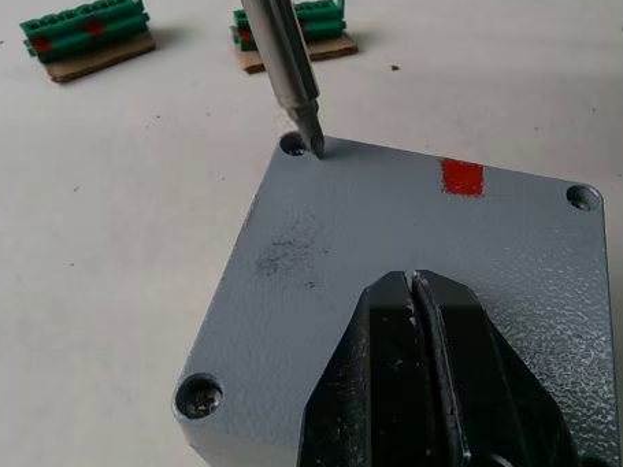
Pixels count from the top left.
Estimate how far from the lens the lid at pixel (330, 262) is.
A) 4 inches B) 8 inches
A
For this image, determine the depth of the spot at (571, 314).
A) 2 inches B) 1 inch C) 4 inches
C
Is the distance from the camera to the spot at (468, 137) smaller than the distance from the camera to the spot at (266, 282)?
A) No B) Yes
A
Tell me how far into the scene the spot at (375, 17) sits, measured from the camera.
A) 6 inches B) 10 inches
B
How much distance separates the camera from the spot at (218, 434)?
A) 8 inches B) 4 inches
B
